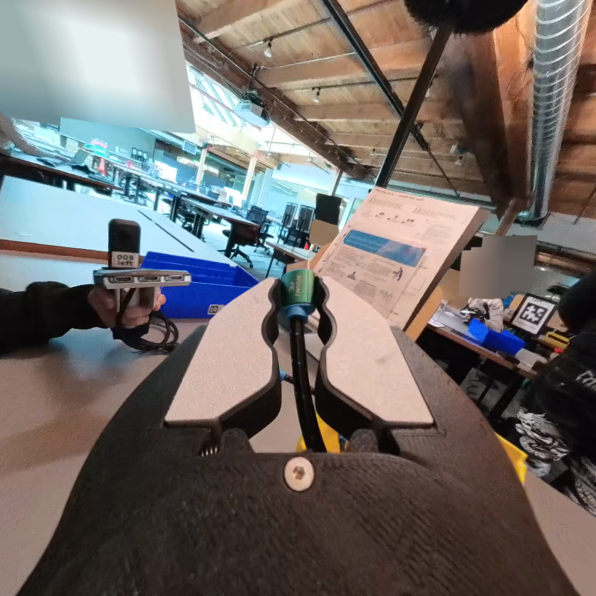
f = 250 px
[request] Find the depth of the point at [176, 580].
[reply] 3.8 cm
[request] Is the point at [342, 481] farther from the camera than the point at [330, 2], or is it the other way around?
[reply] the point at [330, 2]
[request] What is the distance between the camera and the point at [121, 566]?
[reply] 3.9 cm
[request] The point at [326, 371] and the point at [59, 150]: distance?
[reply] 479.7 cm
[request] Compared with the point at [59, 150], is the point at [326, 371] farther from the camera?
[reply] nope
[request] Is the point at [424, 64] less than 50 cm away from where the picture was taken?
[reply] nope
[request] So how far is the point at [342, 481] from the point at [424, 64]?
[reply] 126.2 cm
